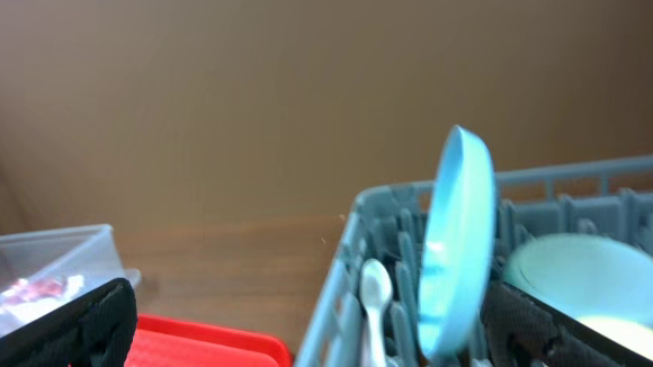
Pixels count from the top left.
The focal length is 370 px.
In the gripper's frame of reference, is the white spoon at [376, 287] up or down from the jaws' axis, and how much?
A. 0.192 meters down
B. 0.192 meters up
A

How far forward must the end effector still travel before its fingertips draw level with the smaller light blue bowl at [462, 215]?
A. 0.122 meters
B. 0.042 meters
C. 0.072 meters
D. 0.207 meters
A

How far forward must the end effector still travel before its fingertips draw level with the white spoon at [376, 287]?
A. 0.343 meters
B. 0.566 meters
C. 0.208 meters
C

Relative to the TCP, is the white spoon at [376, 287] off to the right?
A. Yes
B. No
A

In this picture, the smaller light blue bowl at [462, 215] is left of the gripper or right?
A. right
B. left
A

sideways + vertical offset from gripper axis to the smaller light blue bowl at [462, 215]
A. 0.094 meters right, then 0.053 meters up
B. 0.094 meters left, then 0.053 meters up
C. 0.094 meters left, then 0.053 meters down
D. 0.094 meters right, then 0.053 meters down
D

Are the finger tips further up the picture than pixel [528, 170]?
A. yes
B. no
B

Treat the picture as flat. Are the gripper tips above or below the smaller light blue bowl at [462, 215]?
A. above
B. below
B

